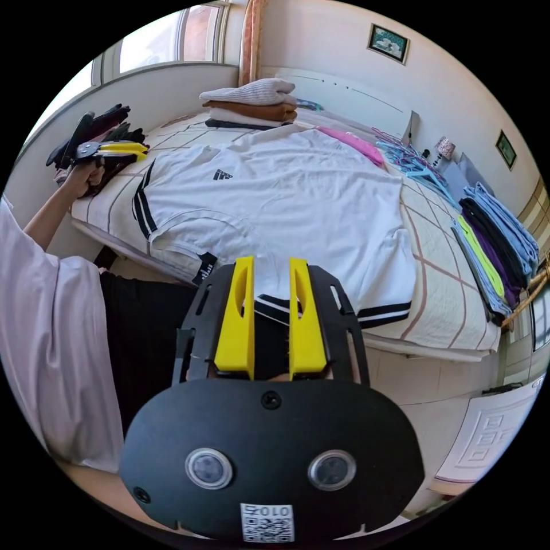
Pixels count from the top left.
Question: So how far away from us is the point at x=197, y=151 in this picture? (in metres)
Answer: Looking through the camera, the point at x=197, y=151 is about 0.356 m away.

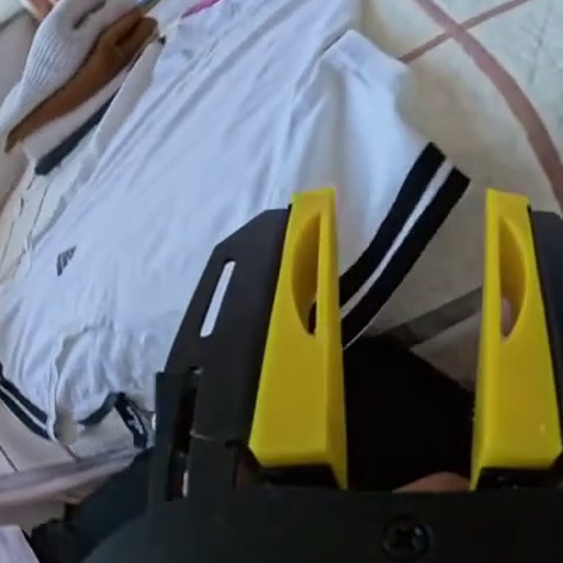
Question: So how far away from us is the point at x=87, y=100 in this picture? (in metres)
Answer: Looking through the camera, the point at x=87, y=100 is about 0.768 m away.

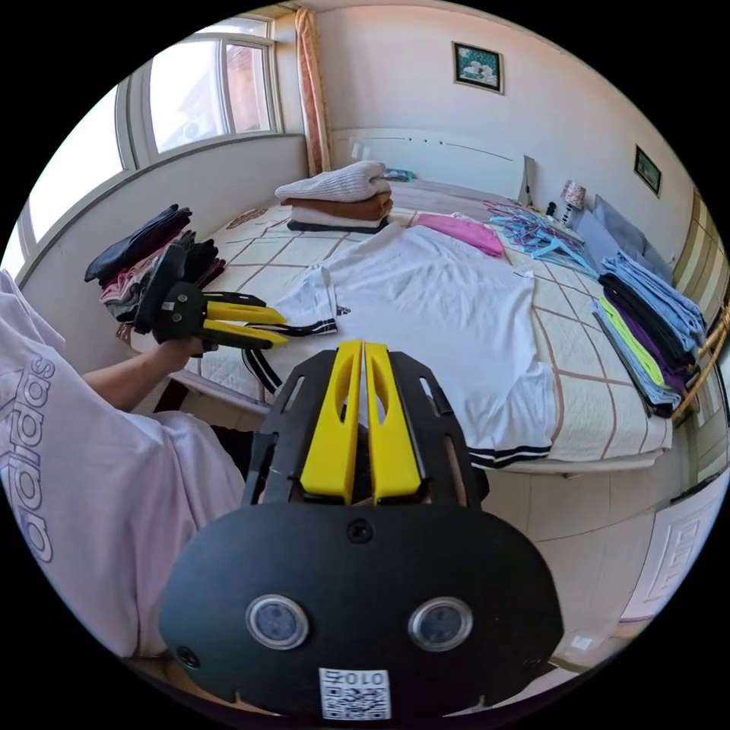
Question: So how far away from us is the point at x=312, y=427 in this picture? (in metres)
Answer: Looking through the camera, the point at x=312, y=427 is about 0.075 m away.

